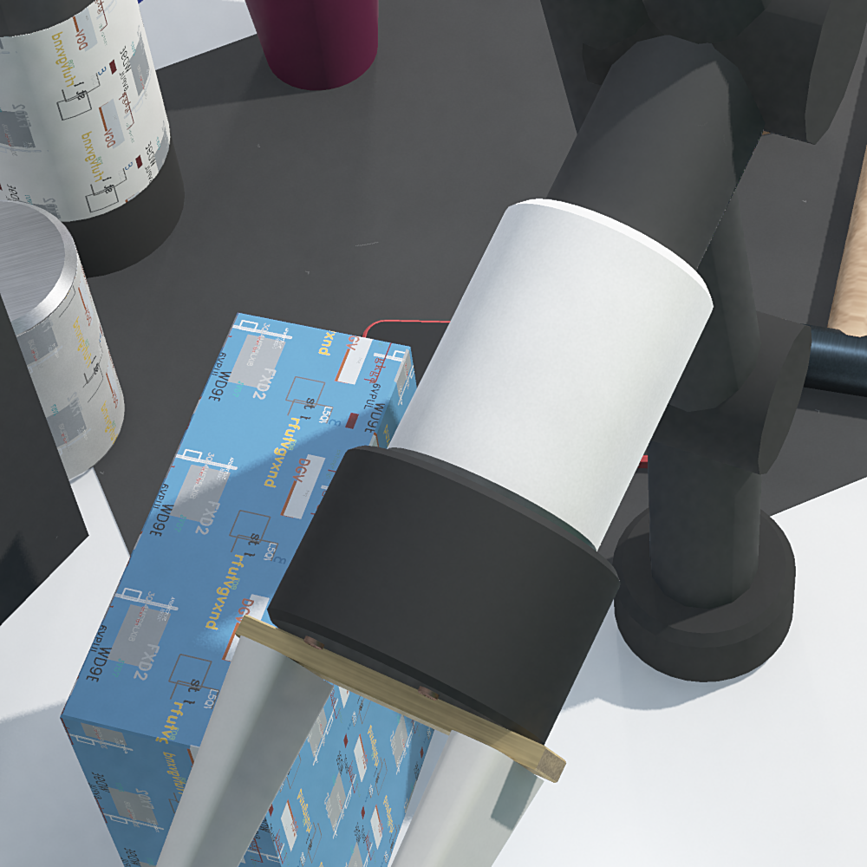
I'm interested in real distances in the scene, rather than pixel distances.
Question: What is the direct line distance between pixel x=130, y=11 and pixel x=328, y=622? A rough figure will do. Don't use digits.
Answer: Fifty-two centimetres

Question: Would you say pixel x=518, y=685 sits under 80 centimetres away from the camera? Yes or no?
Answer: Yes

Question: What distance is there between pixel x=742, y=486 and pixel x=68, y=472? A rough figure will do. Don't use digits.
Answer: Thirty-one centimetres

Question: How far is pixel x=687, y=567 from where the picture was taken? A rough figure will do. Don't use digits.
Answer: Ninety-three centimetres

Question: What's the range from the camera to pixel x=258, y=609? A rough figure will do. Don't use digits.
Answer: Seventy-six centimetres

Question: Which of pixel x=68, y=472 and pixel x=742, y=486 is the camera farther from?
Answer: Pixel x=68, y=472

